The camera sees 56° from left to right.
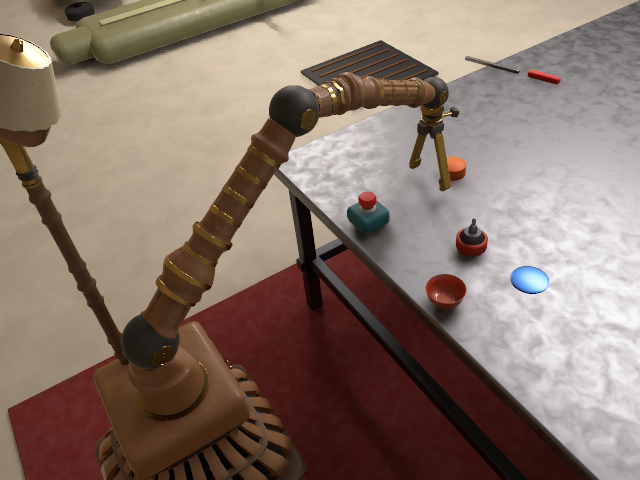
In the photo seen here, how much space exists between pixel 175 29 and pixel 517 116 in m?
3.508

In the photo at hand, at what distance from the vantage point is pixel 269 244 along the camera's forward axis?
3.185m

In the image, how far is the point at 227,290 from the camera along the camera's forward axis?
297.0 cm

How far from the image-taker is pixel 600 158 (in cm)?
210.3

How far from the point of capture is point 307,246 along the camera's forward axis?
2532mm

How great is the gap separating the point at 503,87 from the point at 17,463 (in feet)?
8.216

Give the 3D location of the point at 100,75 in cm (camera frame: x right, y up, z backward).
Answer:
(-176.8, 132.5, -481.6)

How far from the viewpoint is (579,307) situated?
163.9 centimetres

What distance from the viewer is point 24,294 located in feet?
10.105

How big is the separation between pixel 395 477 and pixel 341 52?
11.336 feet

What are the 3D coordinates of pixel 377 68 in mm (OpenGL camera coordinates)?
(426, 1270, -4429)

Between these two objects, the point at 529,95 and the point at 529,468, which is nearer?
the point at 529,468

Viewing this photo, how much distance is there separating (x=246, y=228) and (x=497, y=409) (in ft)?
5.330

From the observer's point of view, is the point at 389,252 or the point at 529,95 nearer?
the point at 389,252

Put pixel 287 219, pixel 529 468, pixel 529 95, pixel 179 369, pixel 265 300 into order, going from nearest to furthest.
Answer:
pixel 179 369 → pixel 529 468 → pixel 529 95 → pixel 265 300 → pixel 287 219

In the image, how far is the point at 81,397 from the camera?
257.5 centimetres

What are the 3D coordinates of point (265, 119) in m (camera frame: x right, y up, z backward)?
(-0.374, 0.827, -4.101)

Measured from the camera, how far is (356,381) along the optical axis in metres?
2.507

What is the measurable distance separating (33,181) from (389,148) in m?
1.316

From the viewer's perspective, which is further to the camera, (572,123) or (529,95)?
(529,95)

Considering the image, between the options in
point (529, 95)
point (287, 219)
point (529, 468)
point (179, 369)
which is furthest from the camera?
point (287, 219)

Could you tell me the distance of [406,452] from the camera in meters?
2.261

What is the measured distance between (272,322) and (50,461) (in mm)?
1063
